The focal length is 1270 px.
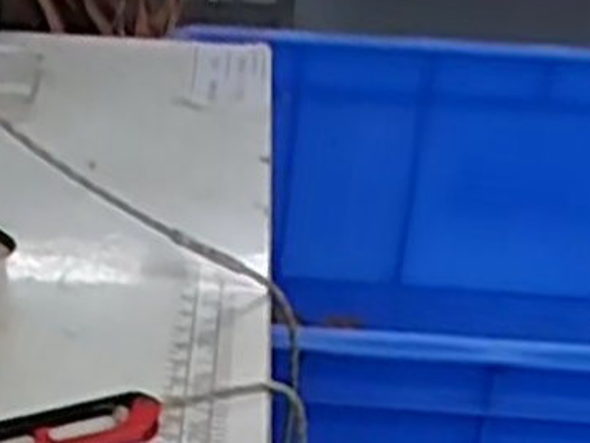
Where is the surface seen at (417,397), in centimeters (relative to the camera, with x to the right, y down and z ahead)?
(5.6, 8.1, 58.8)

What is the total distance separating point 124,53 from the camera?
65.1 cm

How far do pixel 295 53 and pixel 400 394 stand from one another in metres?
0.350

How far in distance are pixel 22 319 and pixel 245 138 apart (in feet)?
0.542

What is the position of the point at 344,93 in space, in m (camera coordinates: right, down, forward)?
(0.034, -0.089, 0.893)

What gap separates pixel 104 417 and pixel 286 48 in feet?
1.681

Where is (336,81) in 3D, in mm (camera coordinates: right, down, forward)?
(28, -97, 889)

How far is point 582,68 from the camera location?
0.899 m

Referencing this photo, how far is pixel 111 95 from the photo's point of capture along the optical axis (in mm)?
619

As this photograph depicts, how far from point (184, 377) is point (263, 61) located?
230 millimetres

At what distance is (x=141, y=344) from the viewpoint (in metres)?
0.447

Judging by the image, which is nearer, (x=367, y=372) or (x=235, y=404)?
(x=235, y=404)

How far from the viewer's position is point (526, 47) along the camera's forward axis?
3.093 ft

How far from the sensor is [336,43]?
2.844ft

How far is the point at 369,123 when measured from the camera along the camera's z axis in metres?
0.893

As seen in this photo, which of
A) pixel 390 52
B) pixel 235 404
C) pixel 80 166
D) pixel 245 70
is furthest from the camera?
pixel 390 52

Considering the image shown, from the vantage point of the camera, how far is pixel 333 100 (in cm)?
90.1

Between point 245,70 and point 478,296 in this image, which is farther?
point 478,296

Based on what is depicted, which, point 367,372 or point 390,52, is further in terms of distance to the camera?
point 390,52

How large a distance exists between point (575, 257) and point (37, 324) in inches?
21.68

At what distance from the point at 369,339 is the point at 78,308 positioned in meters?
0.155

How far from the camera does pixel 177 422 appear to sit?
41.5 cm

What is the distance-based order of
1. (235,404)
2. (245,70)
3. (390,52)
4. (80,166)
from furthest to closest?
(390,52) > (245,70) > (80,166) > (235,404)
